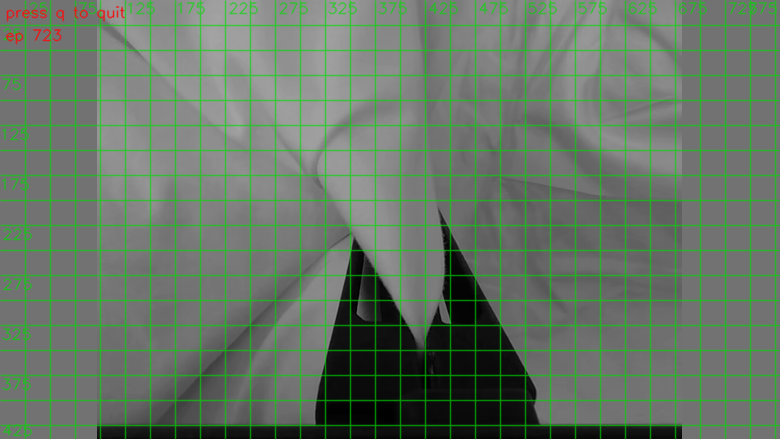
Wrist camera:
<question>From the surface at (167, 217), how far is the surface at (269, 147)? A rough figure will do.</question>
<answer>0.05 m</answer>
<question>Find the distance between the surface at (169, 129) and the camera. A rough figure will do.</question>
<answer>0.16 m</answer>
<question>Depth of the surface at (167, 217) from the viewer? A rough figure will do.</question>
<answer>0.16 m</answer>
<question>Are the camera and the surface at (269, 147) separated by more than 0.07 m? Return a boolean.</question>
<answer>true</answer>
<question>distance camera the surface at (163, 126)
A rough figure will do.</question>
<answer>0.16 m</answer>
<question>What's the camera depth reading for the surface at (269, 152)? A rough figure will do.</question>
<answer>0.17 m</answer>
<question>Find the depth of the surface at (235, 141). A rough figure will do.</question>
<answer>0.17 m</answer>
